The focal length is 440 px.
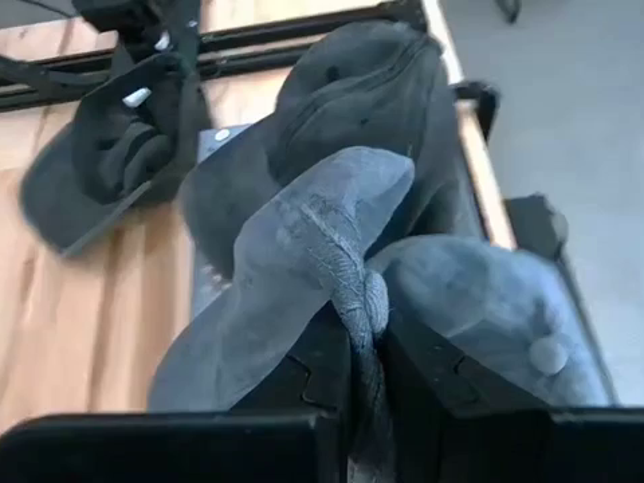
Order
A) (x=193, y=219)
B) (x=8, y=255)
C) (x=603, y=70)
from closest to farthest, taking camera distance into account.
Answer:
1. (x=193, y=219)
2. (x=8, y=255)
3. (x=603, y=70)

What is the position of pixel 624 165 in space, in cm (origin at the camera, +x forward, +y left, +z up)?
(140.4, -99.4, 24.9)

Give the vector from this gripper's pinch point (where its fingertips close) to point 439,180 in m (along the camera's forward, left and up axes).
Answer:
(0.168, -0.064, 0.058)

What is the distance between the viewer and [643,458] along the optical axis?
36 millimetres

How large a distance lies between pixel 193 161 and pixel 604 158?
56.64 inches

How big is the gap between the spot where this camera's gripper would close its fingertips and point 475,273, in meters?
0.119

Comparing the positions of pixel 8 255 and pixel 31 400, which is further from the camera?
pixel 8 255

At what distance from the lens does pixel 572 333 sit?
0.205m

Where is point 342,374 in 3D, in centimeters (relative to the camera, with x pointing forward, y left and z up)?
(6.8, -0.3, -2.1)

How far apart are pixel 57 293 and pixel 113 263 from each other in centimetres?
7.0

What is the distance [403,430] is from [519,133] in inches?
64.61

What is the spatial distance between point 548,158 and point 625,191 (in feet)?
0.830

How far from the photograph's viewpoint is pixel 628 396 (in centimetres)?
110.4

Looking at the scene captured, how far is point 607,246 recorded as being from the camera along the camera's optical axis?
1289 mm

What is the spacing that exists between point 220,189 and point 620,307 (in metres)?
1.293

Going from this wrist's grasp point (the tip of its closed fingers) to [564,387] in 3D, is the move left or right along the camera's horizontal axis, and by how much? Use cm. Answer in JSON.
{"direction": "right", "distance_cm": 9.7}

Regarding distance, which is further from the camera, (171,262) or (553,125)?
(553,125)

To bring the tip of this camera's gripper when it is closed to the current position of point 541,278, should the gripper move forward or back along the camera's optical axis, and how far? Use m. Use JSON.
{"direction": "forward", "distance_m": 0.103}

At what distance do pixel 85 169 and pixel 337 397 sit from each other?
0.588m

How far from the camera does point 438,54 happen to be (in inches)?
10.74

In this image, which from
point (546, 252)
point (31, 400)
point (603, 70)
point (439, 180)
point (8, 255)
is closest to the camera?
point (439, 180)

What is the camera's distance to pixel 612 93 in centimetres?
154.0

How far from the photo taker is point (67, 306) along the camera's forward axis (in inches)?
19.09

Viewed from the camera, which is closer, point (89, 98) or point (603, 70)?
point (89, 98)

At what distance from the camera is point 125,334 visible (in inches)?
18.17

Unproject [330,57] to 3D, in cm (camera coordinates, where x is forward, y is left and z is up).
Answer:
(30.9, -0.6, 13.2)

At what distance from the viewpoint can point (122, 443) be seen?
0.115 feet
